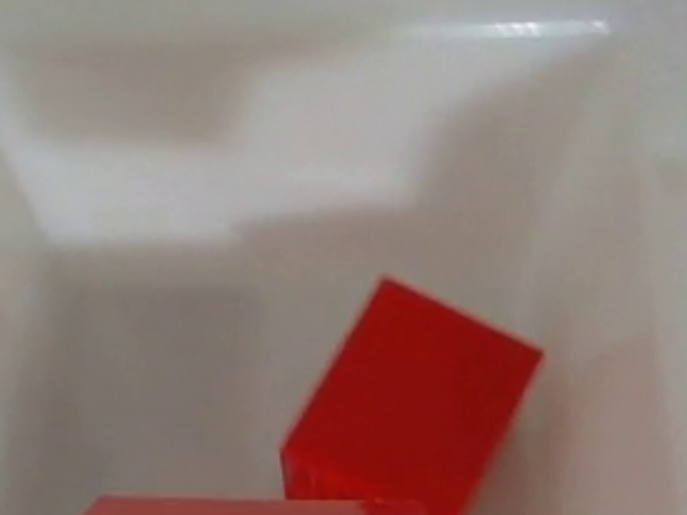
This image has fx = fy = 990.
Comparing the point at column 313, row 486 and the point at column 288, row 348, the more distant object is the point at column 288, row 348.
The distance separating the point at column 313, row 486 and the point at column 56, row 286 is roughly 7.3 cm.
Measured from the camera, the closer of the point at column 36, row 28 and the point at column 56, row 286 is the point at column 36, row 28.
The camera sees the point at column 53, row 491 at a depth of 18.9 cm.
